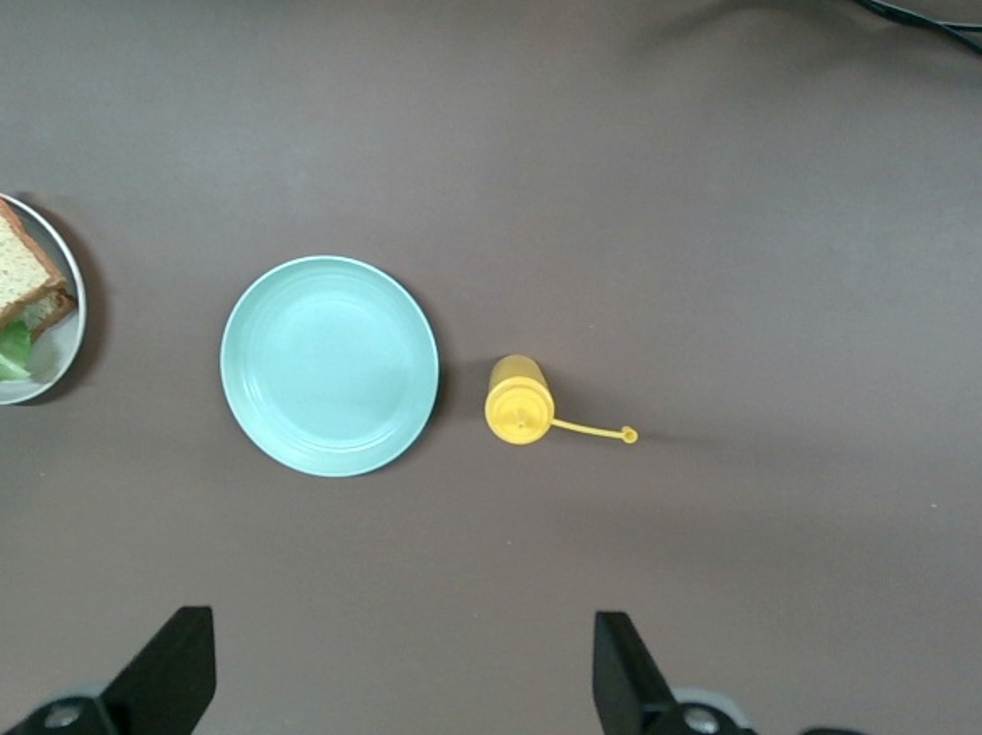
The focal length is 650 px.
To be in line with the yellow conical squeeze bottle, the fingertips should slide 0.060m to the right.
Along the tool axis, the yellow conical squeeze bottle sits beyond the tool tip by 0.283m.
